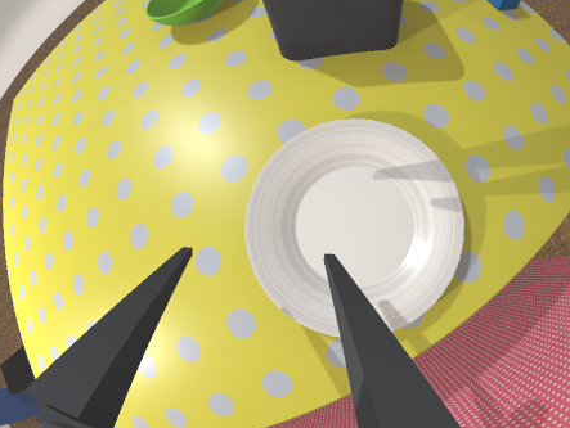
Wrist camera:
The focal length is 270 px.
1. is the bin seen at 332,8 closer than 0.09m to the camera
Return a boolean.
False
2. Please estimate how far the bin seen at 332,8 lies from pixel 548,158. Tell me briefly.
0.237m or so.
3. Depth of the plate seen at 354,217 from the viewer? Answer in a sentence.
The camera is 0.193m from the plate seen at 354,217.
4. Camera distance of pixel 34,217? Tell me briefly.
Looks like 0.286m.
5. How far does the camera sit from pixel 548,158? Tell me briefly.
Estimated at 0.166m.
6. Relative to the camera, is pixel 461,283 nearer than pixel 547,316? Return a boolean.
True
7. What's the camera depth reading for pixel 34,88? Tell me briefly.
About 0.383m.
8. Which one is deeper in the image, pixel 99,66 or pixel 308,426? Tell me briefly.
pixel 308,426
